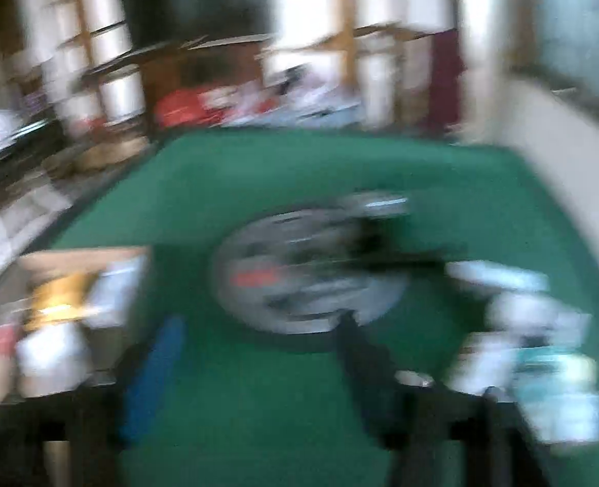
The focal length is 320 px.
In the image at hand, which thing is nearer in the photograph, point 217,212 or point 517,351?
point 517,351

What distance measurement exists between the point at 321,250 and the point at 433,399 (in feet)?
0.926

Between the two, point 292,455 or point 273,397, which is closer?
point 292,455

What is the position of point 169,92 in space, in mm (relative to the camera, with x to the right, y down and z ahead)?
(-993, -1197, 2140)

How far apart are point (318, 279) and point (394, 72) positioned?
43.43 inches

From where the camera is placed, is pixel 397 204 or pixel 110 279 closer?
pixel 110 279

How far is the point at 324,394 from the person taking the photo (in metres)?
0.219

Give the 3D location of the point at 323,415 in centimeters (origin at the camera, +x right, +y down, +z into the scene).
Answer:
(2.1, 12.3, 20.5)

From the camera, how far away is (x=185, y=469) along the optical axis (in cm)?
16.7

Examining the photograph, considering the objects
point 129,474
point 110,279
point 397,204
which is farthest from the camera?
point 397,204

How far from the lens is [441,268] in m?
0.318

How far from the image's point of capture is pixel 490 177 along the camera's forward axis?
483 millimetres

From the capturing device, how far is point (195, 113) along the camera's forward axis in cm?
208.5

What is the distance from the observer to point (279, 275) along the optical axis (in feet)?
1.046

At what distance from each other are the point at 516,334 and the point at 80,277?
42.3 centimetres

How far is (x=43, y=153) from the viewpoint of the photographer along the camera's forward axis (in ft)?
4.080

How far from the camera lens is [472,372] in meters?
0.194

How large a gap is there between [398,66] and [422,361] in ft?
3.849

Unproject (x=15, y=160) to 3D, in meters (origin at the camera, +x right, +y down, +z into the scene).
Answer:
(-1.406, -0.422, 1.067)

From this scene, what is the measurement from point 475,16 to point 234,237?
1.816 m

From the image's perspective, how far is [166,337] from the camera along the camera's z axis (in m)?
0.092

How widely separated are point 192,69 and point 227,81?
0.975 feet

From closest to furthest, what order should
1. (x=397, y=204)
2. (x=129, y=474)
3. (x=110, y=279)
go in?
(x=129, y=474) < (x=110, y=279) < (x=397, y=204)
